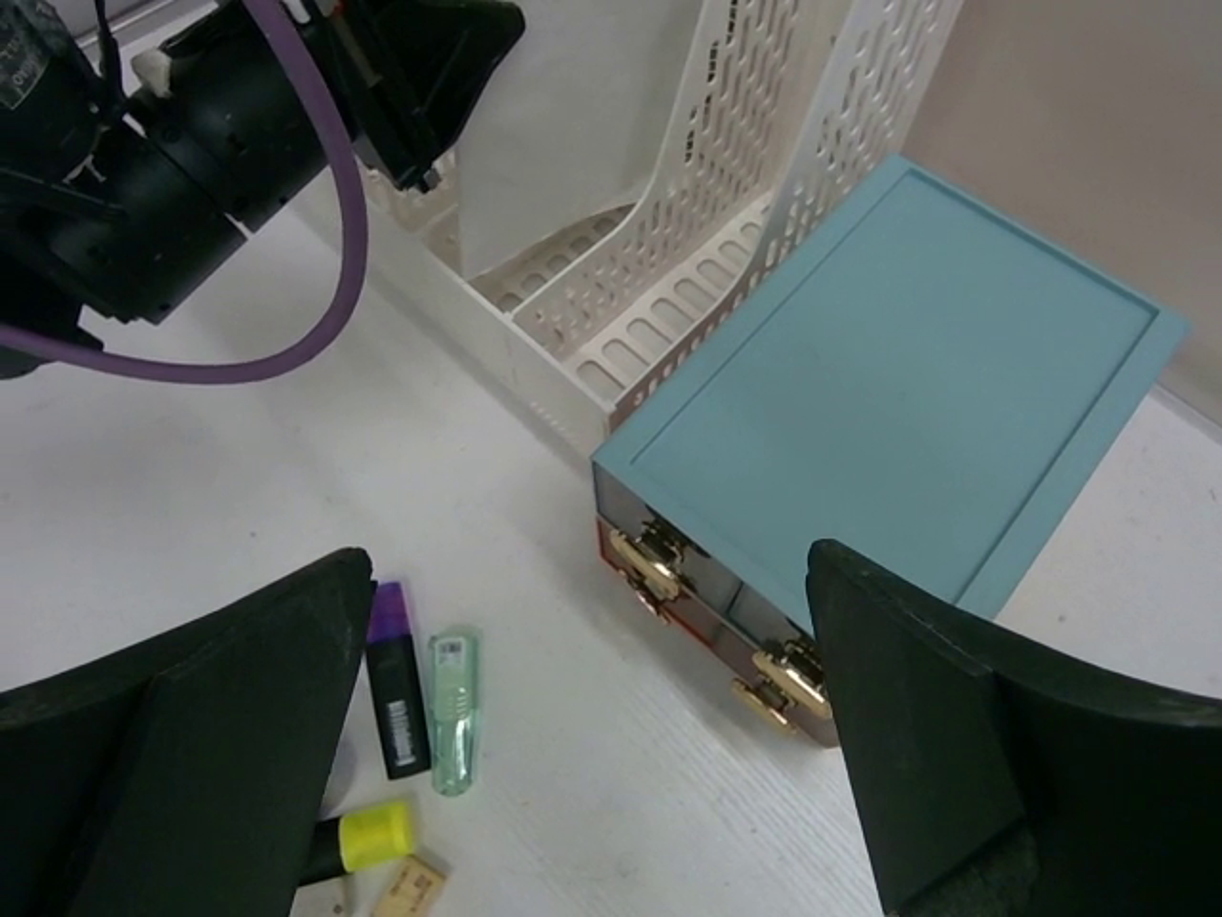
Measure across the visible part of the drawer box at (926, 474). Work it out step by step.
True size ≈ 16.2 cm
Opposite edges: (749, 298), (1024, 571)
Apparent size = √((1024 - 749)² + (571 - 298)²) = 387 px
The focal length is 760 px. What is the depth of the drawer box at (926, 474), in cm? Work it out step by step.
Depth = focal length · true size / apparent size = 760 · 16.2 / 387 = 31.8 cm
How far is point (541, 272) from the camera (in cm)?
53.1
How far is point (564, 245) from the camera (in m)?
0.538
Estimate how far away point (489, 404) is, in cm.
49.4
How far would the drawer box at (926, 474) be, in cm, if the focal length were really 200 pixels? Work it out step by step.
Depth = focal length · true size / apparent size = 200 · 16.2 / 387 = 8.4 cm
